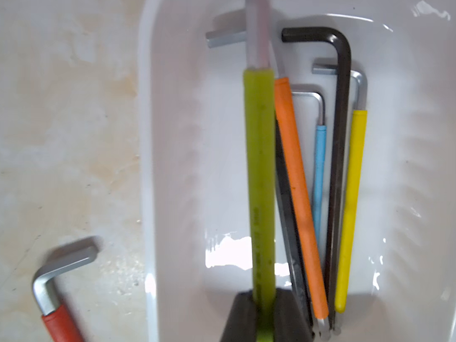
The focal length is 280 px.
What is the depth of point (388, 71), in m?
0.188
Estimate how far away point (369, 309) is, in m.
0.219
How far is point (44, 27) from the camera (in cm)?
17.9
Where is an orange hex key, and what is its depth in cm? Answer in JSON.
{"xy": [285, 112], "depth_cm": 17.7}
